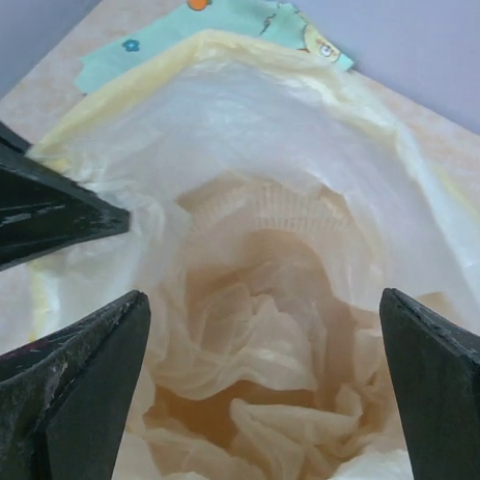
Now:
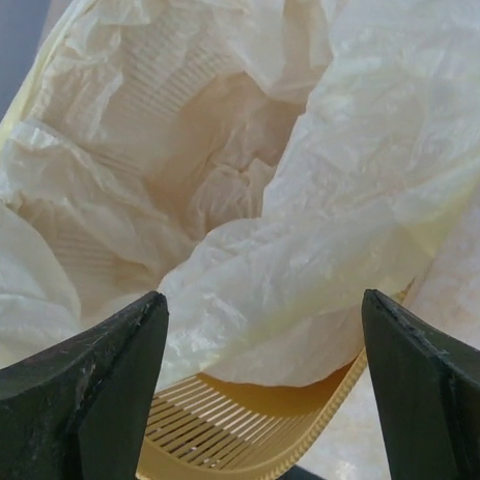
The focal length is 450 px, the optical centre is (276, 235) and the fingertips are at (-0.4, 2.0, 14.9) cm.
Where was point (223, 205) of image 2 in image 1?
[224, 318]
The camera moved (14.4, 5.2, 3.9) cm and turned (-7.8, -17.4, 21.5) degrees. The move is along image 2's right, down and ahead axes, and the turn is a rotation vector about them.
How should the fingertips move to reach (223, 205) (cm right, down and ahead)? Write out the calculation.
In image 1: (224, 318)
Lens distortion: small
Corrected for the turn = (224, 318) rotated by (7.8, 17.4, -21.5) degrees = (382, 245)
Disparity in x = 382 - 223 = 159 px
Pixels from centre = 382 - 276 = 106 px
Depth = (focal length * move right - pixels from centre * move ahead) / disparity = (450 * 14.4 - 106 * 3.9) / 159 = (6480 - 413.4) / 159 = 6066.6 / 159 = 38.2 cm
Right of the camera = (x - centre x) * depth / focal length = (223 - 276) * 38.2 / 450 = -4.5 cm
Down from the camera = (y - centre y) * depth / focal length = (205 - 235) * 38.2 / 450 = -2.5 cm
Offset = (right, down, depth) - fingertips = (-4.5, -2.5, 38.2) - (-0.4, 2.0, 14.9) = (-4.1, -4.5, 23.3) cm
Between the fingers? no
